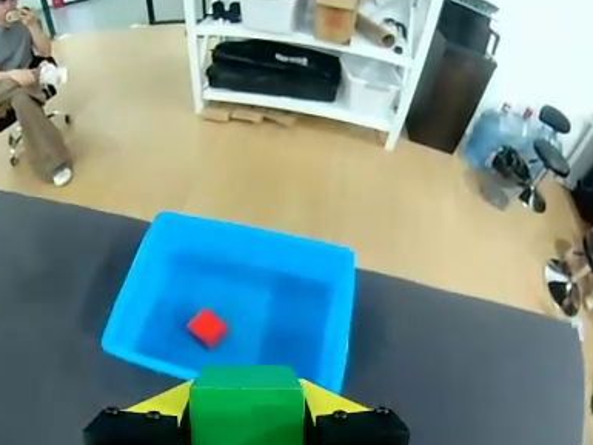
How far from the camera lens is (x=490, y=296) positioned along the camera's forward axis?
129.7 cm

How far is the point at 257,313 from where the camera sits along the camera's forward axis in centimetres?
36.3

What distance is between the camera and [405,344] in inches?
14.35

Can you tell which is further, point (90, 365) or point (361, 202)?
point (361, 202)

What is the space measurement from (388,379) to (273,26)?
144.9cm

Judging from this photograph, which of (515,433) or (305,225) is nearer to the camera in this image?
(515,433)

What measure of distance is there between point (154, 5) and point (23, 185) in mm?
2357

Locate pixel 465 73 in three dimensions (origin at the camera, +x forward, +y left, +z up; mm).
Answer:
(1421, -899, 807)

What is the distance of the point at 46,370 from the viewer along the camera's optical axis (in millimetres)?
274

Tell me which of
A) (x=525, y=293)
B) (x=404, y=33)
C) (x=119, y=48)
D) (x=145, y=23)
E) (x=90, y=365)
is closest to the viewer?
(x=90, y=365)

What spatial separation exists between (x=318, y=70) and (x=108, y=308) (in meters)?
1.62

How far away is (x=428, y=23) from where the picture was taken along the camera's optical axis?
118.7 cm

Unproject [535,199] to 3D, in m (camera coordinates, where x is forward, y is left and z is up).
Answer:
(1.740, -1.589, 0.215)

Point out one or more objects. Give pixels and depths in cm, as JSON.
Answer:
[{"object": "blue box", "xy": [140, 316], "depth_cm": 31.7}, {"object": "green cube", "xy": [247, 425], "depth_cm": 8.2}]

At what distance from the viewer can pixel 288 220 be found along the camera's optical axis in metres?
1.39

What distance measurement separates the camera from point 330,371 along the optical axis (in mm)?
284

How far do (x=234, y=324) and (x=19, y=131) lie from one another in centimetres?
216.2

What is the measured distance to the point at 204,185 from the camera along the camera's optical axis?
1465mm
